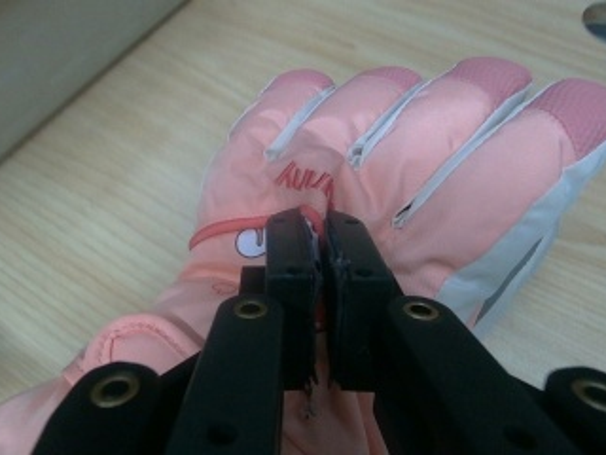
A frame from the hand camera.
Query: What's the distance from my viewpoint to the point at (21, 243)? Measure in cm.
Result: Approximately 19 cm.
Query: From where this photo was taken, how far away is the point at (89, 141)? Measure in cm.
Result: About 22 cm from the camera.
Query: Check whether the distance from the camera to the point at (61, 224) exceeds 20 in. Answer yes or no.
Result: No.
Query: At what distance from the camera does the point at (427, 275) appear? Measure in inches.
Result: Its depth is about 5 in.
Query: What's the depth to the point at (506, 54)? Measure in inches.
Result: Maybe 10 in.
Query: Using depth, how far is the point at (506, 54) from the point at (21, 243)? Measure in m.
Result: Roughly 0.30 m.
